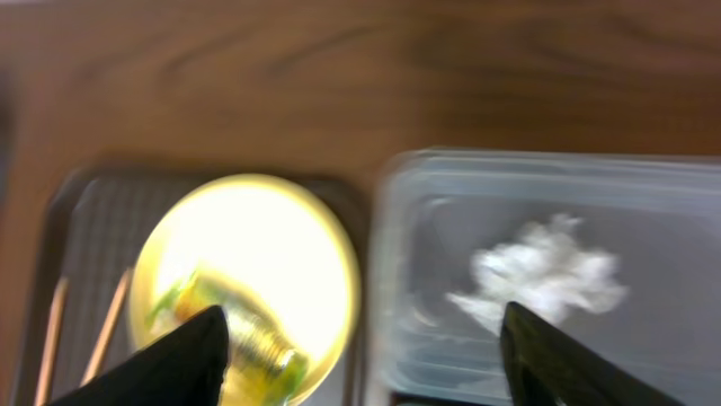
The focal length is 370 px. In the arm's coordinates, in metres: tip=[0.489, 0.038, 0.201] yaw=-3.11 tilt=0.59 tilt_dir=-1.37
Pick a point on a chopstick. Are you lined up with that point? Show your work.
Chopstick: pixel (61, 288)
Where the gripper would land: (387, 282)
Error right in the picture: about -0.295 m
Error up in the picture: about -0.010 m
Picture right, in the arm's axes = (cos(yaw), sin(yaw)) = (cos(-3.11), sin(-3.11)) = (-1.000, -0.032)
Picture up, in the arm's axes = (-sin(yaw), cos(yaw)) = (0.032, -1.000)
Move = error right * picture right + error up * picture up = -0.295 * (-1.000, -0.032) + (-0.010) * (0.032, -1.000) = (0.295, 0.019) m
New position = tip + move = (0.489, 0.038) + (0.295, 0.019) = (0.784, 0.057) m
Distance to move = sqrt(0.295^2 + 0.019^2) = 0.296 m
Lined up (within 0.02 m)? 0.296 >= 0.02, so no
